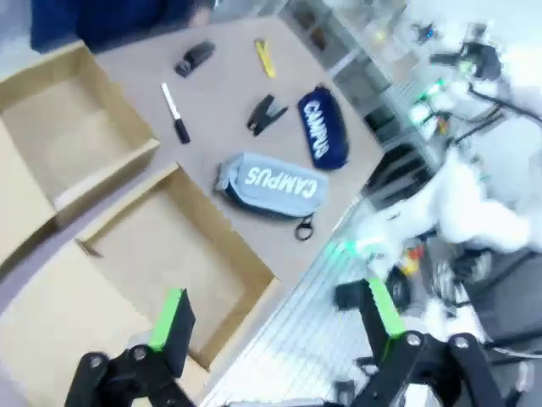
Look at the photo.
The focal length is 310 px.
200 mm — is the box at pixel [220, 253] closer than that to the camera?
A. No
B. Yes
A
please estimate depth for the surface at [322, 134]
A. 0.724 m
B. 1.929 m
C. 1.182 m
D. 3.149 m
A
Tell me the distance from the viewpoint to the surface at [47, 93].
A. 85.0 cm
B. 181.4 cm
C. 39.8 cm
C
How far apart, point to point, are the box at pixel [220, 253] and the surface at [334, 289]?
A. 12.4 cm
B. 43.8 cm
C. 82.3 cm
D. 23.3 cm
B
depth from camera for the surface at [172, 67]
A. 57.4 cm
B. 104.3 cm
A
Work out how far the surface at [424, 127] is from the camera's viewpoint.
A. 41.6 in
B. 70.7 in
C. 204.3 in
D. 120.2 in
B
